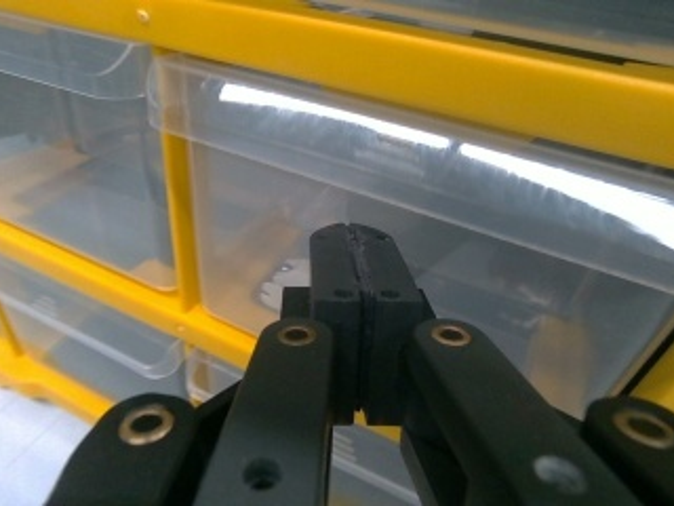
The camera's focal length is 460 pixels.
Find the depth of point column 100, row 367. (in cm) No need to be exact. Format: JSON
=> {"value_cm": 21}
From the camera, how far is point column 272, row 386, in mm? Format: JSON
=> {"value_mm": 62}
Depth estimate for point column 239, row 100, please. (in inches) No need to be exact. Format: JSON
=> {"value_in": 4}
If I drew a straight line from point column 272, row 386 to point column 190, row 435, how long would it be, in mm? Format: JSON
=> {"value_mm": 12}
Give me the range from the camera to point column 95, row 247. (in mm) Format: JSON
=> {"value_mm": 156}
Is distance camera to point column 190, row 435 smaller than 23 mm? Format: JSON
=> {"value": false}
